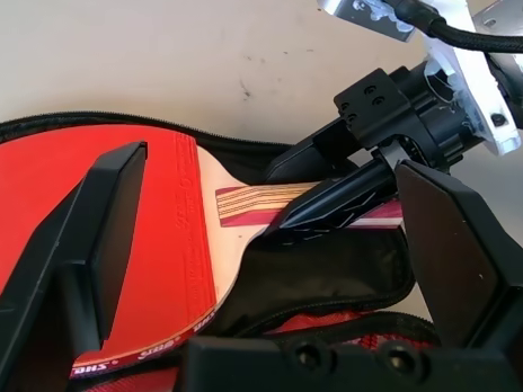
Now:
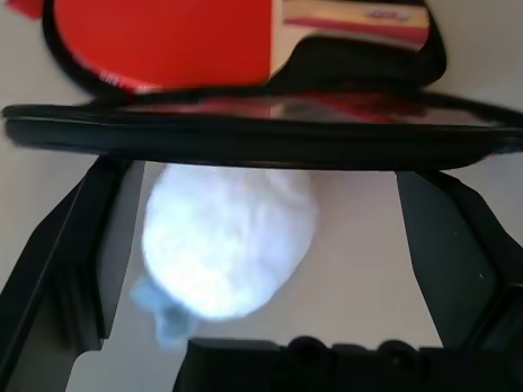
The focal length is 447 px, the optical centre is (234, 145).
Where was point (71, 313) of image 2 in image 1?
on the gripper
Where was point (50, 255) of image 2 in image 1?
on the gripper
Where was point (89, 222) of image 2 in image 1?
on the gripper
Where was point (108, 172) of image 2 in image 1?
on the gripper
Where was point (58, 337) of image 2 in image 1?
on the gripper
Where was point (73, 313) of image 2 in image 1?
on the gripper
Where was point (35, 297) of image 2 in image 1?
on the gripper
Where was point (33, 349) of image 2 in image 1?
on the gripper
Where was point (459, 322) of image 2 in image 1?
on the gripper
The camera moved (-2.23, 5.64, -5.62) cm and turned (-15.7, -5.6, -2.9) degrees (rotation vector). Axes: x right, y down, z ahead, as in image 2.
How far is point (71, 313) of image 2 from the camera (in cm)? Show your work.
Match in image 1: it moves with the camera, so can't triangulate
Depth: about 8.1 cm
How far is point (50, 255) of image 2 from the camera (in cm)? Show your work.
Match in image 1: it moves with the camera, so can't triangulate
Depth: about 7.8 cm
